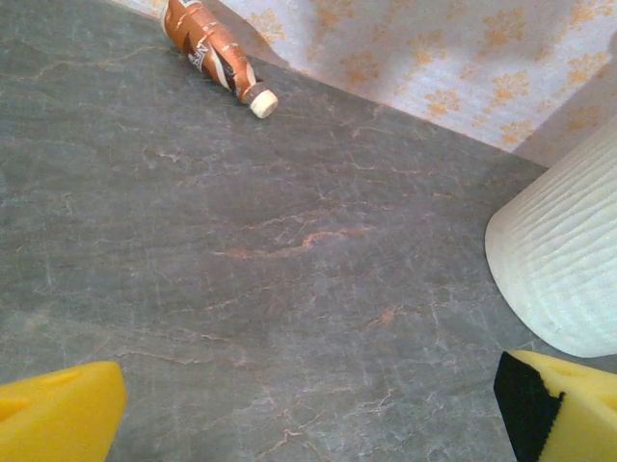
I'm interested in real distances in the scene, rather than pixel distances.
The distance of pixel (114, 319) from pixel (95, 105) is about two hundred thirty-two millimetres.
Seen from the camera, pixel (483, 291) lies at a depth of four hundred fifty-eight millimetres.
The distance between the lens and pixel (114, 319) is two hundred ninety-seven millimetres.
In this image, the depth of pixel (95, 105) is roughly three hundred ninety-two millimetres.
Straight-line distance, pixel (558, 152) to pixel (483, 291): three hundred fifty-two millimetres.
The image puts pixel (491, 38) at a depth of four hundred ninety-four millimetres.
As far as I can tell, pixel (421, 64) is five hundred twenty-nine millimetres from the camera.
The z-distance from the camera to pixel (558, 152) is six hundred forty-one millimetres.
